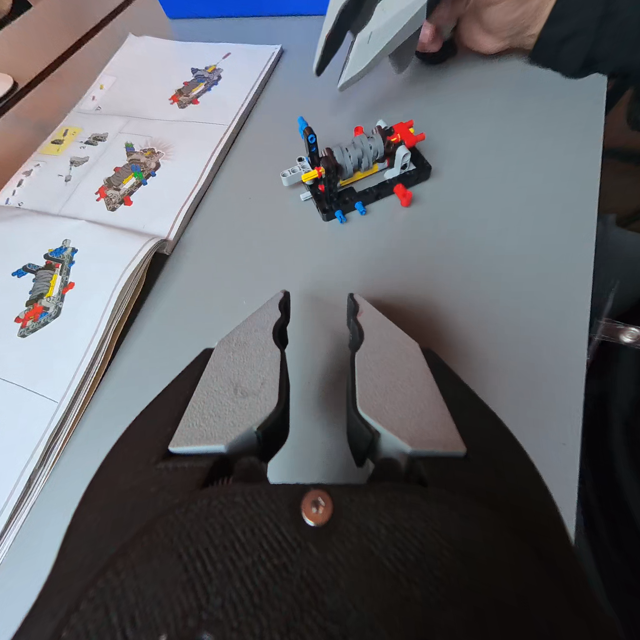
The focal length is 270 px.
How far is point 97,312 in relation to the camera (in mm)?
179

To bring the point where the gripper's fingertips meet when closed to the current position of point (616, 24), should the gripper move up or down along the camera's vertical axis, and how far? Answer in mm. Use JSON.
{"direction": "up", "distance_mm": 205}

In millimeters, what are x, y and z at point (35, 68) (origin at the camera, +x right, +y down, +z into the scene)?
(-355, -314, 335)

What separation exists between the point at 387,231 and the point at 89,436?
231 mm

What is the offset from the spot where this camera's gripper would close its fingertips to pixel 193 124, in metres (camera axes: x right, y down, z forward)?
(-0.119, -0.170, 0.101)

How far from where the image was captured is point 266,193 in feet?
0.719

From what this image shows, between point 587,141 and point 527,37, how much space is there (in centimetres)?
10.8

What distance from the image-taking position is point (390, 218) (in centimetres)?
19.7

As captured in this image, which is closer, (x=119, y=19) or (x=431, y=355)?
(x=431, y=355)

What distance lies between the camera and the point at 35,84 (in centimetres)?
32.2

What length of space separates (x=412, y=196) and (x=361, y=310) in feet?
0.404

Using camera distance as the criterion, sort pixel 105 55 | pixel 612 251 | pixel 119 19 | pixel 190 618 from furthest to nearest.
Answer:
pixel 119 19
pixel 105 55
pixel 612 251
pixel 190 618

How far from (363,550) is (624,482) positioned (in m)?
0.244

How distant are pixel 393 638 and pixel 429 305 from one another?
155mm

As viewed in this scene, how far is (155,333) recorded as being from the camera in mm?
182

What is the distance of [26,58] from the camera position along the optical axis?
13.71 inches

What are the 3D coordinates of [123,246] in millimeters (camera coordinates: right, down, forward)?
(-142, -53, 195)

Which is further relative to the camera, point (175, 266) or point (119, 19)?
point (119, 19)

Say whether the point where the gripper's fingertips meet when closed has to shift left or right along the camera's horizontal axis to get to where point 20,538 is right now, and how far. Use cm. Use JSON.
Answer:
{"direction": "left", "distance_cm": 16.0}

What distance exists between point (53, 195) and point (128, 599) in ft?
1.051

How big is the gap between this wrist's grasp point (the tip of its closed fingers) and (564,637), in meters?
0.134

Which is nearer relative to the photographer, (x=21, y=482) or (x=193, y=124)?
(x=21, y=482)

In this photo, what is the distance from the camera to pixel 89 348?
16.9 cm

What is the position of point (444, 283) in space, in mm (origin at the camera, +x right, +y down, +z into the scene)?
(81, -23, 174)

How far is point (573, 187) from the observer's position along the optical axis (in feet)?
0.626

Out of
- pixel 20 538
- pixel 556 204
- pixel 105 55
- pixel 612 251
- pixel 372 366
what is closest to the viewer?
pixel 372 366

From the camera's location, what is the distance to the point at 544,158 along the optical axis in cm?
20.3
